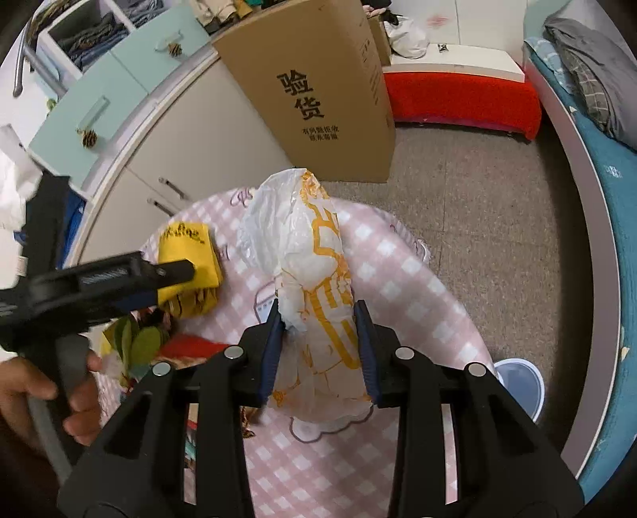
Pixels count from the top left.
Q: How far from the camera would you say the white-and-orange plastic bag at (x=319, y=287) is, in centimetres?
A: Looks like 11 cm.
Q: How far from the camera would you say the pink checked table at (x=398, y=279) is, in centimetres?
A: Looks like 17 cm.
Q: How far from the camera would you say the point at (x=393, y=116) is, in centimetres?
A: Looks like 107 cm.
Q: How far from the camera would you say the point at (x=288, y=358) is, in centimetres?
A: Looks like 10 cm.
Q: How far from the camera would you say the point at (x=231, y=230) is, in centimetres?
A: Looks like 26 cm.
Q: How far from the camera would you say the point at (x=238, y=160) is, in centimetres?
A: Looks like 86 cm.
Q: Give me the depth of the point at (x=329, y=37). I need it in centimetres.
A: Its depth is about 51 cm.
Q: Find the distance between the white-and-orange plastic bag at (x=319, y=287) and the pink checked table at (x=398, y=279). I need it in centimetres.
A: Looks like 8 cm.
